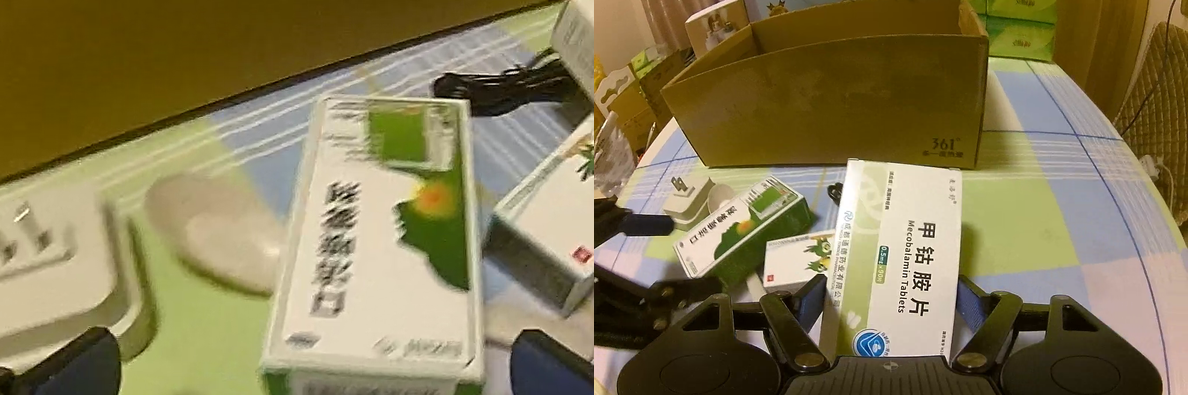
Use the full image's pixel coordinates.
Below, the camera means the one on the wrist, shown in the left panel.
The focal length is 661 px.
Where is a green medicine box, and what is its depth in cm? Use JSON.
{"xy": [381, 259], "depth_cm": 18.0}
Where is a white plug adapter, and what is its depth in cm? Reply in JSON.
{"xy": [50, 271], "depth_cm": 19.2}
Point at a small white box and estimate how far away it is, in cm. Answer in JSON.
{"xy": [575, 228], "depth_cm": 19.5}
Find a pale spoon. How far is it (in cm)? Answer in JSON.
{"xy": [218, 223], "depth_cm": 22.5}
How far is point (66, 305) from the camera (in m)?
0.185
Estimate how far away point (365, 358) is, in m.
0.157
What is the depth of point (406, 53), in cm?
29.4
